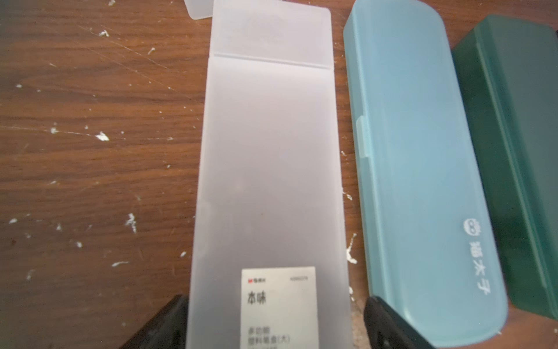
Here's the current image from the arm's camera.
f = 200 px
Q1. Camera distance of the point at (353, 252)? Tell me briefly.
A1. The distance between the lens and the point at (353, 252) is 11.9 centimeters.

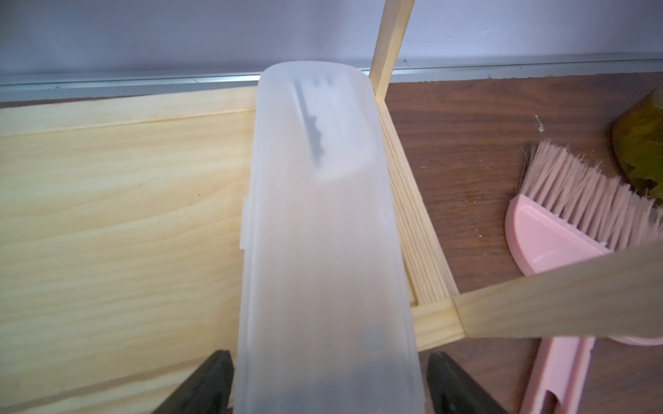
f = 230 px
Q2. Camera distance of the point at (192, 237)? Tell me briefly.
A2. The distance between the lens and the point at (192, 237) is 13.2 centimeters.

